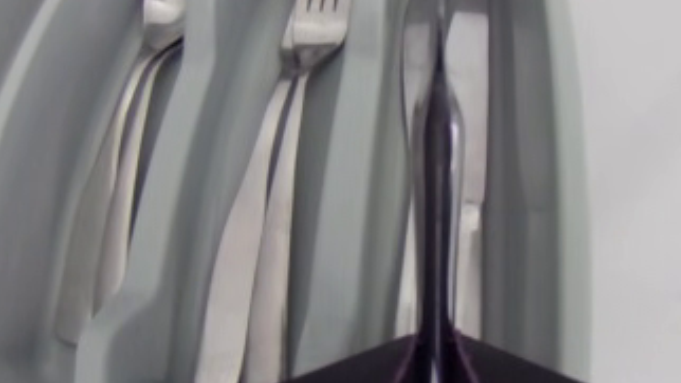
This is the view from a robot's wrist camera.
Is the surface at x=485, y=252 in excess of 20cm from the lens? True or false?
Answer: False
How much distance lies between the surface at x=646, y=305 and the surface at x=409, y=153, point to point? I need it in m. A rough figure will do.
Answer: 0.11
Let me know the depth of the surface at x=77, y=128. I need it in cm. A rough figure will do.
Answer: 19
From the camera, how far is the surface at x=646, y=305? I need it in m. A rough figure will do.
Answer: 0.15
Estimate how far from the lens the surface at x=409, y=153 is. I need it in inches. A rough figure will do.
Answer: 7
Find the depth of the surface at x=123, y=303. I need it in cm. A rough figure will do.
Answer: 14
